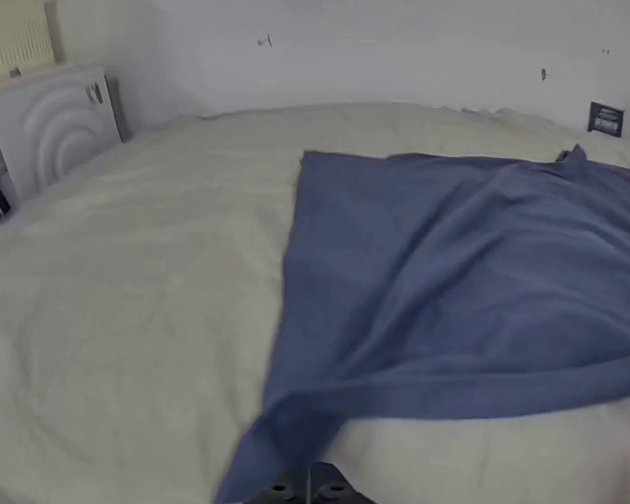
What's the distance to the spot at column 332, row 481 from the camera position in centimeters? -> About 8.7cm
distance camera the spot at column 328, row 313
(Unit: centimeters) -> About 24.7cm
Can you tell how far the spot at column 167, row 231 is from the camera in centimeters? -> About 37.7cm
